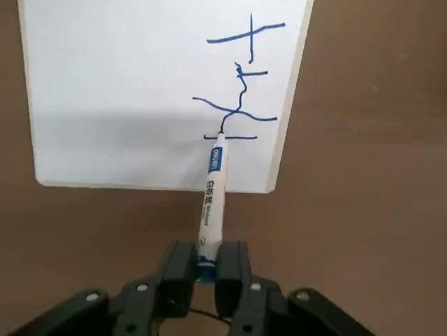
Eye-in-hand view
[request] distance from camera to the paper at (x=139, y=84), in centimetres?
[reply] around 22.2 centimetres
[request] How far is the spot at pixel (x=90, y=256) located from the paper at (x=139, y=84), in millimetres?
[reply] around 174 millimetres
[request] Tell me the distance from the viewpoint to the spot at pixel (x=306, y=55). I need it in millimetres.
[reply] around 245 millimetres
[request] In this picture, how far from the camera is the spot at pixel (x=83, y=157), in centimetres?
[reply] around 23.3 centimetres
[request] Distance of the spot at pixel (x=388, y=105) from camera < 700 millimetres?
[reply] yes
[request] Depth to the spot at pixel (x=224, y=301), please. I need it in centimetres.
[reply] around 11.4 centimetres
